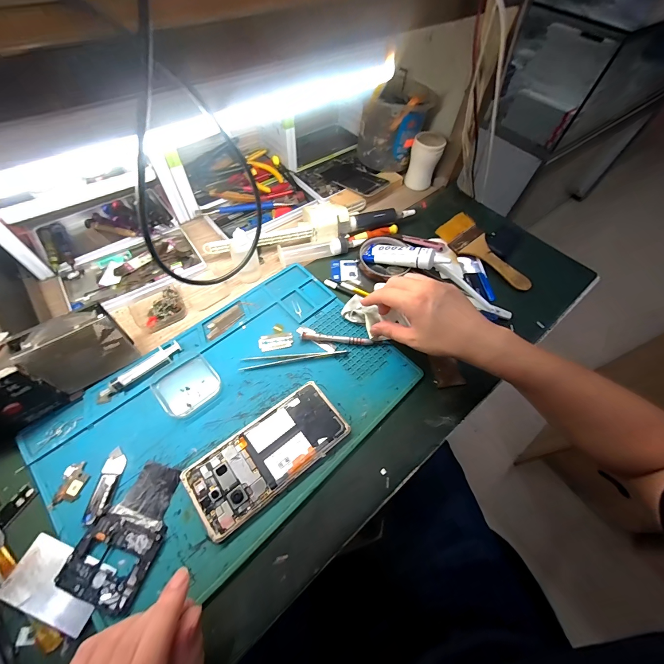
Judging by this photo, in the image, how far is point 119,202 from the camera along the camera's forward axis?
50.0cm

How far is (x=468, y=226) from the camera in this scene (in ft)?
1.62

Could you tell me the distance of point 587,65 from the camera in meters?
0.80

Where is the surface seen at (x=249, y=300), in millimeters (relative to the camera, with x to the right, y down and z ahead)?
(-114, -44, 420)

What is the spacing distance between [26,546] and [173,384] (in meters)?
0.18

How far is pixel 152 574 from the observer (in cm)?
26.3

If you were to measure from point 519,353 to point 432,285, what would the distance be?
0.11 metres

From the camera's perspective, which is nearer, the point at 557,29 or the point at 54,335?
the point at 54,335

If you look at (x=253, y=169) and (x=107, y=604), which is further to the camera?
(x=253, y=169)

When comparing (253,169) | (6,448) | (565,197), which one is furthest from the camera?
(565,197)

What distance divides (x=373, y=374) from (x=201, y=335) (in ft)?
0.73

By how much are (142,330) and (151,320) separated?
15mm

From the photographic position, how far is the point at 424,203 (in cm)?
55.7

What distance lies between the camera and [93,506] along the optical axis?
0.28m

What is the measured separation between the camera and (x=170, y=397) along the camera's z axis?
0.34 metres

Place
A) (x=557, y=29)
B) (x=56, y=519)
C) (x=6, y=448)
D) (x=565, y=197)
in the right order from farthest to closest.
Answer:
(x=565, y=197), (x=557, y=29), (x=6, y=448), (x=56, y=519)

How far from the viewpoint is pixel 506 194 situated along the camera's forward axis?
1.03m

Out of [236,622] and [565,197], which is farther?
[565,197]

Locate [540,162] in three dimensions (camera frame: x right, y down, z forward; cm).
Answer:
(65.6, -53.3, 95.4)

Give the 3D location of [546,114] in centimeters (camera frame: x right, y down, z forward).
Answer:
(62.8, -63.7, 88.9)

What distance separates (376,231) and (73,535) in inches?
20.21

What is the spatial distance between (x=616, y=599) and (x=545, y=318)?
1036 millimetres

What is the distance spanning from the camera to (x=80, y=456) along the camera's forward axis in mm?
307
